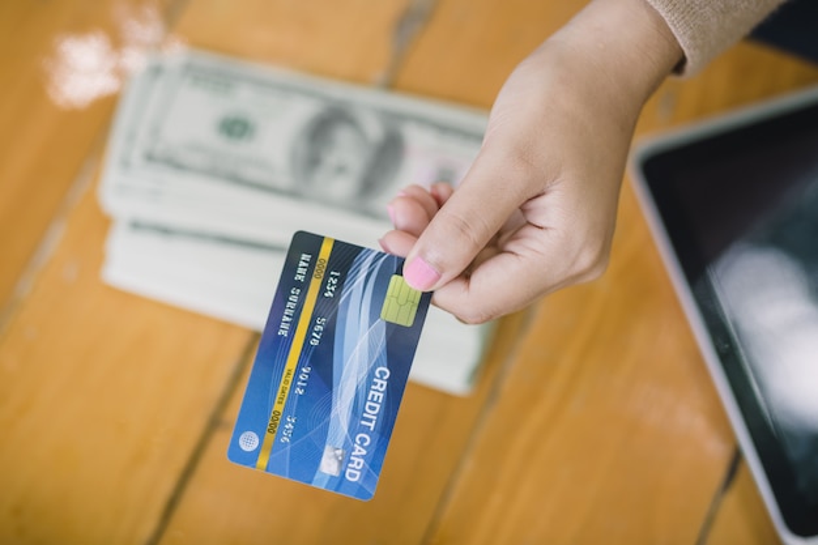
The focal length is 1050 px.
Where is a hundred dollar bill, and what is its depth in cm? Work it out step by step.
Pixel: (275, 144)
Edge pixels: (113, 139), (478, 147)
Apparent span = √((478 − 113)² + (147 − 139)²) = 365 px
True span ≈ 16.6 cm
Depth = focal length × true span / apparent span = 1050 × 16.6 / 365 = 47.8 cm
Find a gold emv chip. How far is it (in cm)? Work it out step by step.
Pixel: (400, 302)
Edge pixels: (399, 324), (401, 276)
Apparent span = √((401 − 399)² + (324 − 276)²) = 48 px
True span ≈ 1.6 cm
Depth = focal length × true span / apparent span = 1050 × 1.6 / 48 = 35.0 cm
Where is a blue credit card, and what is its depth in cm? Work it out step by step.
Pixel: (329, 367)
Edge pixels: (301, 480), (361, 247)
Apparent span = √((361 − 301)² + (480 − 247)²) = 241 px
True span ≈ 7.9 cm
Depth = focal length × true span / apparent span = 1050 × 7.9 / 241 = 34.4 cm
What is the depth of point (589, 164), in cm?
37.4
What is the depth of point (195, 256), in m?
0.459
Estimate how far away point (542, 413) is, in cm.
43.7
